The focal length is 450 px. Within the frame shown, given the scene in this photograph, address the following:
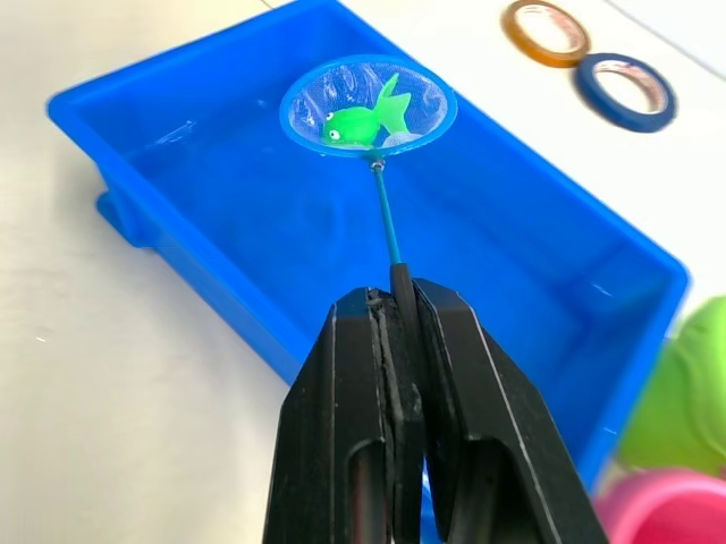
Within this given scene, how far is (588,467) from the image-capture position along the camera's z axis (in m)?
0.189

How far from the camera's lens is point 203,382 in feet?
0.803

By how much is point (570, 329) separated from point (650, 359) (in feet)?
0.246

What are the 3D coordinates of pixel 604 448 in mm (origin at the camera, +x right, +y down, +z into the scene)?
(107, 80, 194)

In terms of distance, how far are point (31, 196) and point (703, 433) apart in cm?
41.3

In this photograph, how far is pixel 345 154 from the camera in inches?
7.11

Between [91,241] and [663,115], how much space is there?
0.549 meters

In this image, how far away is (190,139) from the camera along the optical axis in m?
0.291

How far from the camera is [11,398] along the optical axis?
8.77 inches

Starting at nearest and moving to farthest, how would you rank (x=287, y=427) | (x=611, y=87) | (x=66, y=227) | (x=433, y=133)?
(x=287, y=427) < (x=433, y=133) < (x=66, y=227) < (x=611, y=87)

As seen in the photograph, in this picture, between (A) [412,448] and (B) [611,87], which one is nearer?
(A) [412,448]

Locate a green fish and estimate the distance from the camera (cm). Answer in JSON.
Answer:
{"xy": [360, 121], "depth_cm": 19.3}

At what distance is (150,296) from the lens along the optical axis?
261 millimetres

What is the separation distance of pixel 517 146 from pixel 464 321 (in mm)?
241

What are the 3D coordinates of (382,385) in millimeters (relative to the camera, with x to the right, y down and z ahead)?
(3, 17, 64)

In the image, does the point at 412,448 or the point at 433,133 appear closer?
the point at 412,448

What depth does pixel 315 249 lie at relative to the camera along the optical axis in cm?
28.7

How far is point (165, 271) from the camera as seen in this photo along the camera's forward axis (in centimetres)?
26.9
